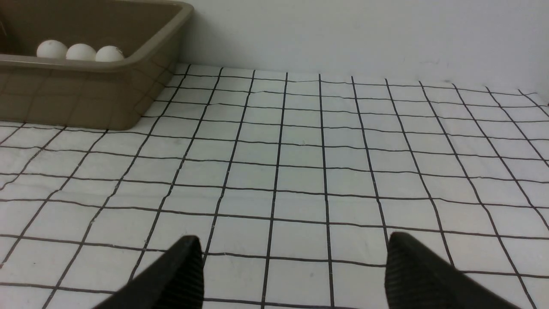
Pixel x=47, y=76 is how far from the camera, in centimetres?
The camera is 37.8 cm from pixel x=47, y=76.
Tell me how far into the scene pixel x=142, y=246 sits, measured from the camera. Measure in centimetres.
It's about 30.1 cm away.
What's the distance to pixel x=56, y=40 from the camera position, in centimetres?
Maybe 51.0 cm.
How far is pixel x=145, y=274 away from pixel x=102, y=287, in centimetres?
21.1 cm
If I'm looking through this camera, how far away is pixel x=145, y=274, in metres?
It's about 0.090 m away.
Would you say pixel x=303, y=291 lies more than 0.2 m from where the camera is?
Yes.
